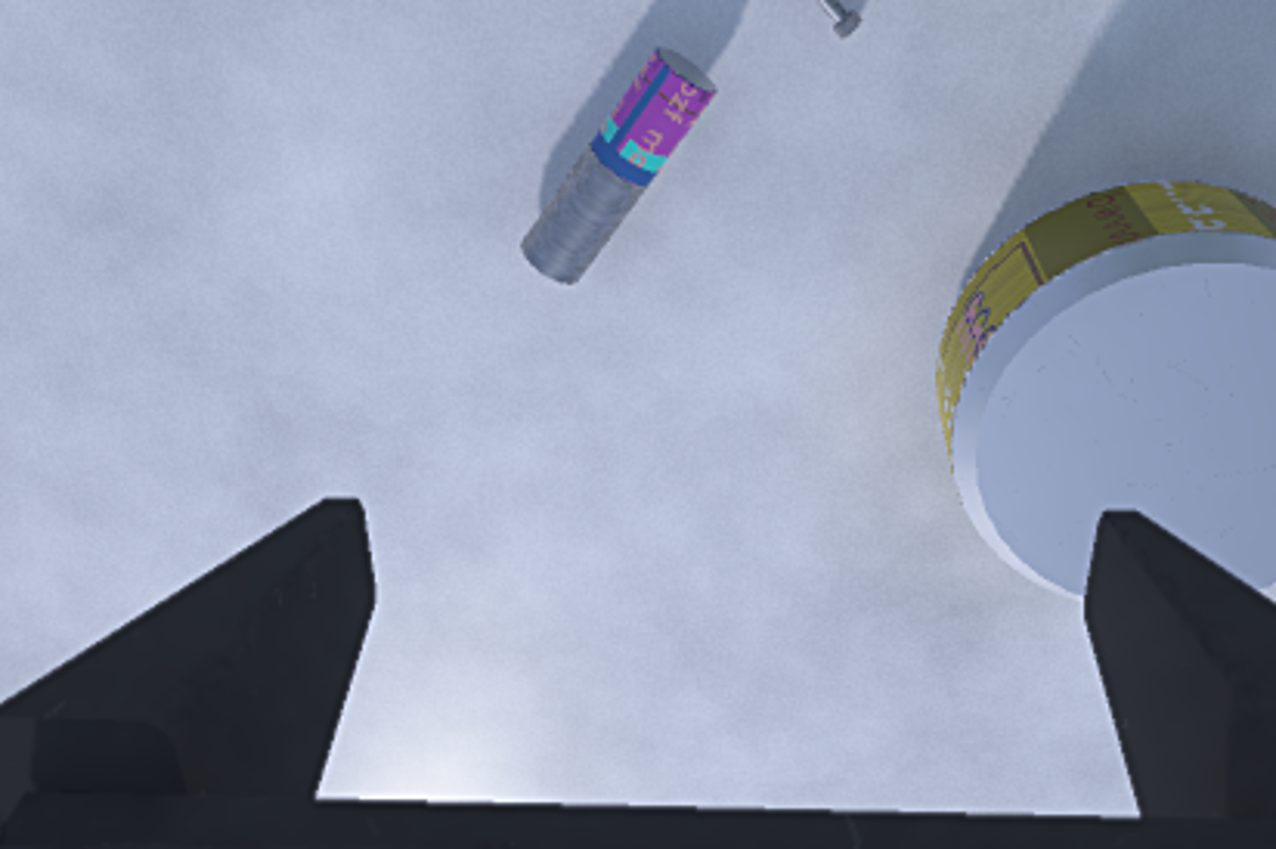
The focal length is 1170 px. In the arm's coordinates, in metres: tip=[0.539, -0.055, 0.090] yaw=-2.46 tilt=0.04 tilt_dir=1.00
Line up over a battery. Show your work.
Battery: pixel (617, 165)
Where the gripper would land: (751, 201)
Error right in the image ≈ -0.025 m
Error up in the image ≈ 0.012 m
Image right, in the arm's axes = (cos(yaw), sin(yaw)) = (cos(-2.46), sin(-2.46)) = (-0.777, -0.630)
Image up, in the arm's axes = (-sin(yaw), cos(yaw)) = (0.630, -0.777)
Move = error right * image right + error up * image up = -0.025 * (-0.777, -0.630) + 0.012 * (0.630, -0.777) = (0.027, 0.006) m
New position = tip + move = (0.539, -0.055) + (0.027, 0.006) = (0.566, -0.049) m
Distance to move = sqrt(0.027^2 + 0.006^2) = 0.028 m
Lined up already (within 0.02 m)? 0.028 >= 0.02, so no
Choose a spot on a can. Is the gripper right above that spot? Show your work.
Can: pixel (1169, 385)
Where the gripper would land: (751, 201)
Error right in the image ≈ 0.077 m
Error up in the image ≈ -0.020 m
Image right, in the arm's axes = (cos(yaw), sin(yaw)) = (cos(-2.46), sin(-2.46)) = (-0.777, -0.630)
Image up, in the arm's axes = (-sin(yaw), cos(yaw)) = (0.630, -0.777)
Move = error right * image right + error up * image up = 0.077 * (-0.777, -0.630) + (-0.020) * (0.630, -0.777) = (-0.072, -0.033) m
New position = tip + move = (0.539, -0.055) + (-0.072, -0.033) = (0.467, -0.088) m
Distance to move = sqrt((-0.072)^2 + (-0.033)^2) = 0.079 m
Lined up (within 0.02 m)? 0.079 >= 0.02, so no
